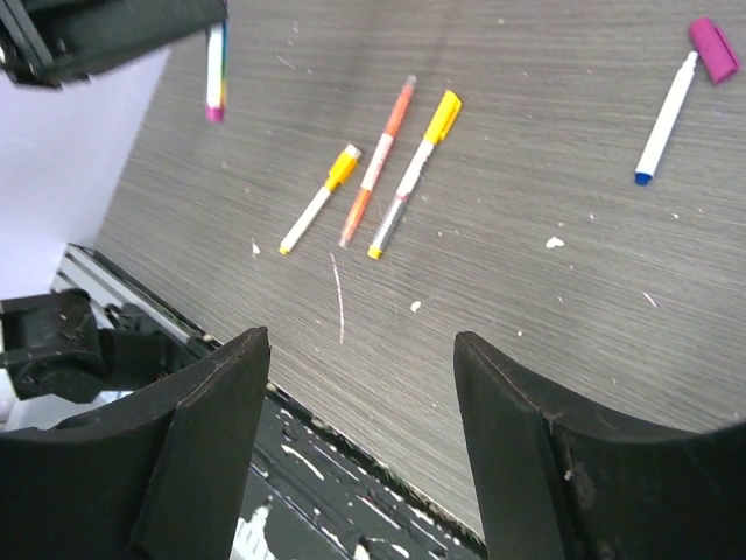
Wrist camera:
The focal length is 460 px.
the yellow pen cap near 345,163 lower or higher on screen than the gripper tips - higher
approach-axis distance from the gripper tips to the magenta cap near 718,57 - 0.182 m
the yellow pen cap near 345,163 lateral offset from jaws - left 0.016 m
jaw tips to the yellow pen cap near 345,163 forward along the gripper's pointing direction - 0.251 m
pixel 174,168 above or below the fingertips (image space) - above
